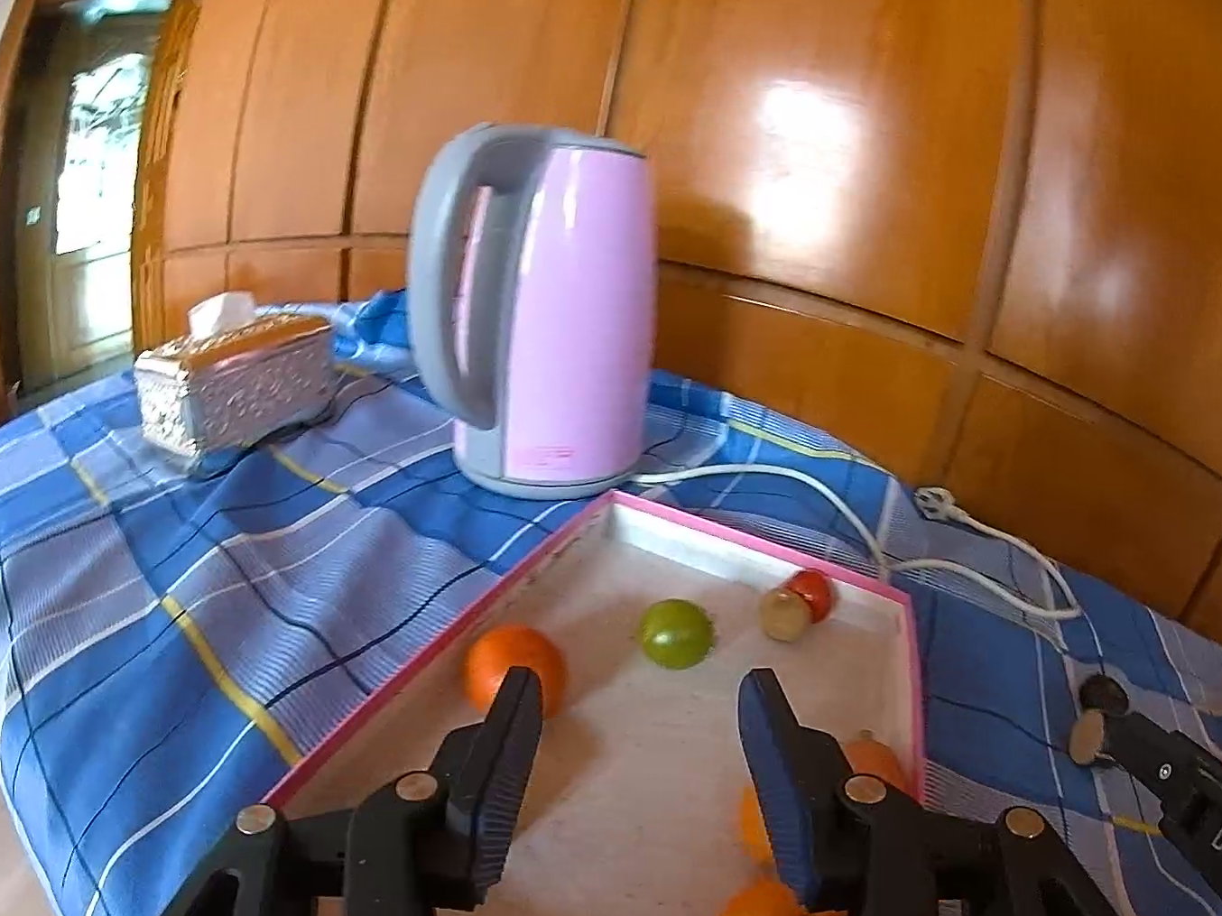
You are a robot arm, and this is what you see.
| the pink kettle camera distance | 12 inches |
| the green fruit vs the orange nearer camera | The orange |
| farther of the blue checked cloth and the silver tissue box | The silver tissue box |
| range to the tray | 9 inches |
